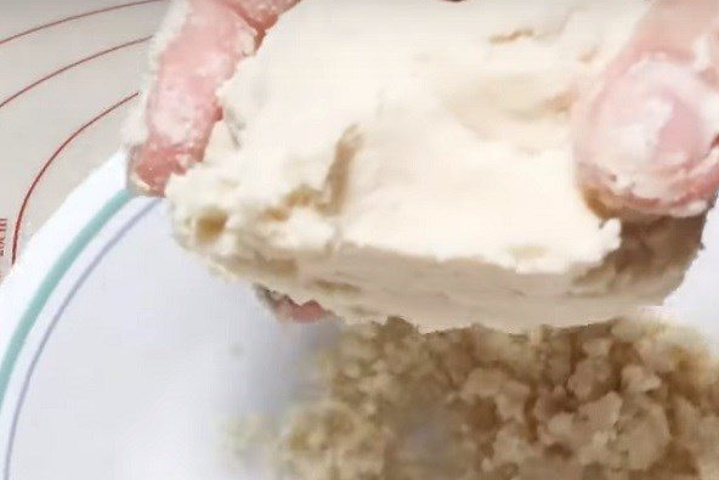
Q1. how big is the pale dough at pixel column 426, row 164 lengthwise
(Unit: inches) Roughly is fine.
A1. Roughly 3 inches at its longest.

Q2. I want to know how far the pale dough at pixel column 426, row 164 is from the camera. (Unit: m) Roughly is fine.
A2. Approximately 0.29 meters.

